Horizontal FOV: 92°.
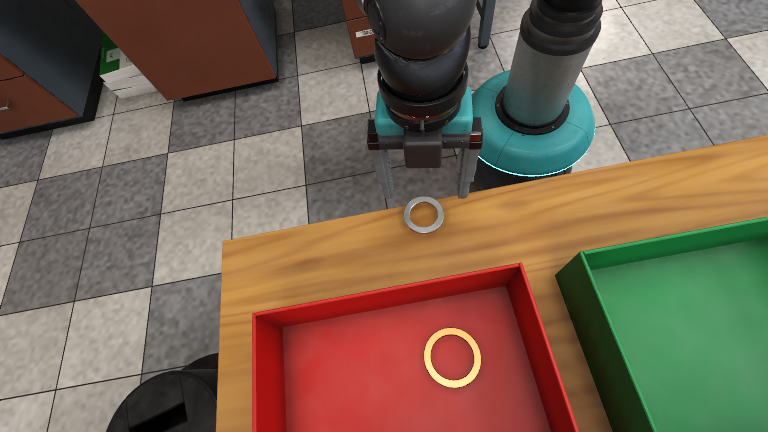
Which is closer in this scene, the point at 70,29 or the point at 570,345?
the point at 570,345

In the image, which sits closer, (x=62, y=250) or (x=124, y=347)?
(x=124, y=347)

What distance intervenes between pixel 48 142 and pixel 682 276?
2357 mm

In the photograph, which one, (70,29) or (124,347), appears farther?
(70,29)

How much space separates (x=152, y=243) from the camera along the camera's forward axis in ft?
4.728

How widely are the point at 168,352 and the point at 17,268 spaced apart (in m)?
0.789

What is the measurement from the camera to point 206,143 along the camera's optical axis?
1623 millimetres

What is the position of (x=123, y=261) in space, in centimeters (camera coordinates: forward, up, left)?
(142.2, -17.4, 99.6)

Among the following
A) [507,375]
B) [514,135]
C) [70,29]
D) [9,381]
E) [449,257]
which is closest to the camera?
[507,375]

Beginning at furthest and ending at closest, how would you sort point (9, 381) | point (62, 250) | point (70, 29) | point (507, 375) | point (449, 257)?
point (70, 29) → point (62, 250) → point (9, 381) → point (449, 257) → point (507, 375)

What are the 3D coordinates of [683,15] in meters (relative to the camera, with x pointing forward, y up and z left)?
(1.614, 0.870, -1.299)

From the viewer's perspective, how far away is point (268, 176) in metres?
1.511

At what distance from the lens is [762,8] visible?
5.181 feet

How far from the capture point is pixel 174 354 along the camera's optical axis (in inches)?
49.15

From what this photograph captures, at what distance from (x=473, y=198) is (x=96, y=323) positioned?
1.459m

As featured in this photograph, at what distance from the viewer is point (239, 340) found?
1.605ft

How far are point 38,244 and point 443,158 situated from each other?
5.453 ft

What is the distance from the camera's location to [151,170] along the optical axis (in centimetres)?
159.5

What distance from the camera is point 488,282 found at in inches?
17.38

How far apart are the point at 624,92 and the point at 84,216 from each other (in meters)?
2.248

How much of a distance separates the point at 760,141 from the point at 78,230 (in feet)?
6.658

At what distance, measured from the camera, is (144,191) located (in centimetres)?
155.2

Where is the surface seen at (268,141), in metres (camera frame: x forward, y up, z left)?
(1.587, 0.318, 0.493)
